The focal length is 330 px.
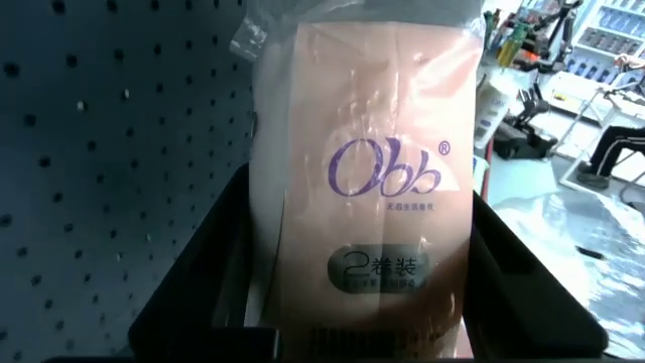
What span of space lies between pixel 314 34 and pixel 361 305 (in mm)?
71

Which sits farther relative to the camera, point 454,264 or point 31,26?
point 31,26

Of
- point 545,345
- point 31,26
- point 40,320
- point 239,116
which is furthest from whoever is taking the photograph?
point 239,116

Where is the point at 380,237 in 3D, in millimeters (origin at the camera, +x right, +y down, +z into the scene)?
(15, 13, 86)

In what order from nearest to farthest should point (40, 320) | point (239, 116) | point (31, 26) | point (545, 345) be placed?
point (545, 345) → point (31, 26) → point (40, 320) → point (239, 116)

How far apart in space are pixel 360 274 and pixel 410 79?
52 millimetres

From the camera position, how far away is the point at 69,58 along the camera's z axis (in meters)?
0.179

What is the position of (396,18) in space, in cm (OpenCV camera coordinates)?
(2.0, -4.5, 8.8)

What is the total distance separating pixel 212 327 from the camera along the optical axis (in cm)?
7.0

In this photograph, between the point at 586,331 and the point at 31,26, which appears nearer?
the point at 586,331

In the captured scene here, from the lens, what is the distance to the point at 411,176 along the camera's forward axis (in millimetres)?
87

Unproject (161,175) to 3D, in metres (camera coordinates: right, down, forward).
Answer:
(-0.128, -0.009, 0.265)

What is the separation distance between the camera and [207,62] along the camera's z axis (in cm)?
25.4

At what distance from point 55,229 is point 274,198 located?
0.652 feet

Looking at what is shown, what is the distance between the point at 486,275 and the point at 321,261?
42mm

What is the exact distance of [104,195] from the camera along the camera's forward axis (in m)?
0.228

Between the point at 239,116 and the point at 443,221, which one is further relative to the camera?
the point at 239,116

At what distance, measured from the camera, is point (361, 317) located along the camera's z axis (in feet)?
0.288

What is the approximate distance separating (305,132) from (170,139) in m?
0.207

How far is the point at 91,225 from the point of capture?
229 mm

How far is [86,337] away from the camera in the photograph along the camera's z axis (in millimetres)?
265

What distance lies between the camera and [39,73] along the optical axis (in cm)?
16.9

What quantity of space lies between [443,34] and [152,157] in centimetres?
22.9
